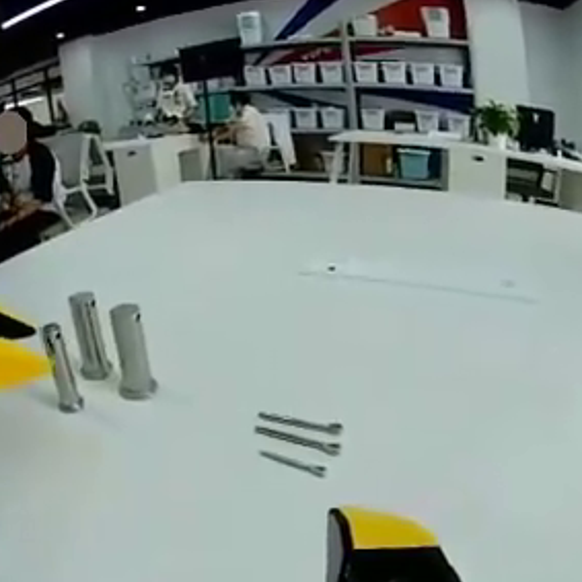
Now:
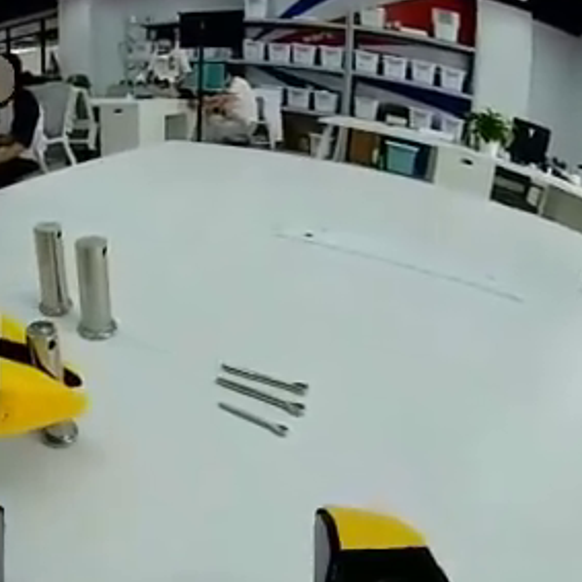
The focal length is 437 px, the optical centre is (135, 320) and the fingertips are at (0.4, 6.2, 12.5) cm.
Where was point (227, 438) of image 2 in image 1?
[266, 483]
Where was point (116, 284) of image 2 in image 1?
[151, 346]
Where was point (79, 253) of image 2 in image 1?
[114, 320]
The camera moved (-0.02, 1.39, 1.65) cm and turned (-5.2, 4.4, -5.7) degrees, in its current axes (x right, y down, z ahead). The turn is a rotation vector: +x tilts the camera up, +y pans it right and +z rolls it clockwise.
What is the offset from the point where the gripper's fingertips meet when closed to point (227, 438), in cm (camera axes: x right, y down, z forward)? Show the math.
Same point in image 1: (266, 483)
Lens distortion: too large to triangulate
Depth by eye ≈ 20.5 cm
Right of the camera ≈ 4.5 cm
Down from the camera ≈ 5.8 cm
From the fingertips = (right, down, depth) - fingertips = (4.5, 5.8, 20.5) - (0.4, 6.2, 12.5) = (4.1, -0.4, 8.0) cm
Between the fingers? no
